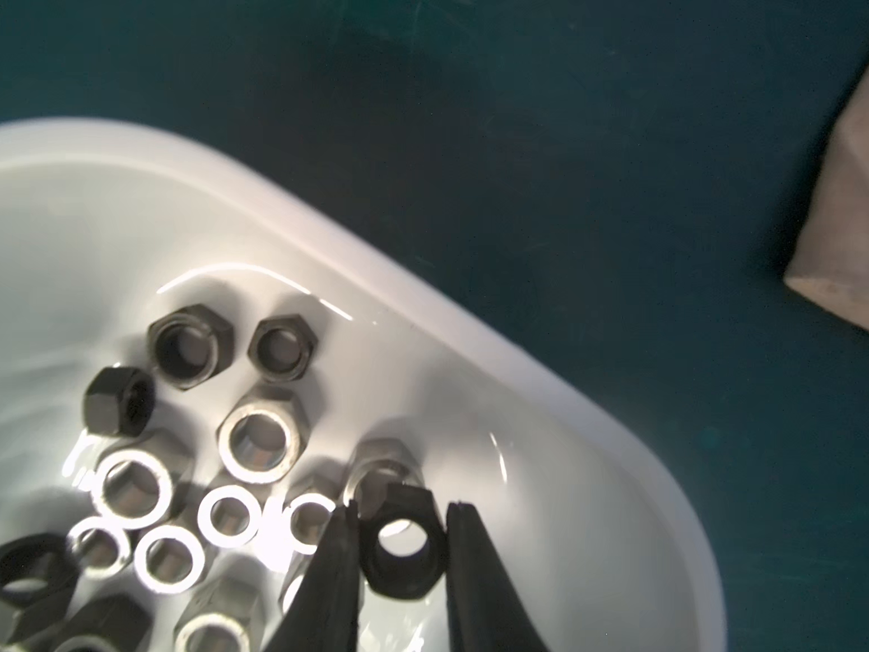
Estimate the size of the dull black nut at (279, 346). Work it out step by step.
Real size ≈ 1.8 cm
Edge pixels: (253, 336), (311, 358)
Size in pixels = √((311 − 253)² + (358 − 336)²) = 62 px
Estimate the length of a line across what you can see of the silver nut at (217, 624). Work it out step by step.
Real size ≈ 2.6 cm
Edge pixels: (177, 624), (264, 624)
Size in pixels = 264 − 177 = 87 px
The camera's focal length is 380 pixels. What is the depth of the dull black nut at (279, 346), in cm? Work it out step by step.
Distance = focal length × real size / size in pixels = 380 × 1.8 / 62 = 11.0 cm
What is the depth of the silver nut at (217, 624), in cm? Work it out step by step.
Distance = focal length × real size / size in pixels = 380 × 2.6 / 87 = 11.4 cm
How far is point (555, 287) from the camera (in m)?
0.125
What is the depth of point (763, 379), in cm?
13.2
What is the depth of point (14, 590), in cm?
10.5
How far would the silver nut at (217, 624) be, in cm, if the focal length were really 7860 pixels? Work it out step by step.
Distance = focal length × real size / size in pixels = 7860 × 2.6 / 87 = 234.9 cm
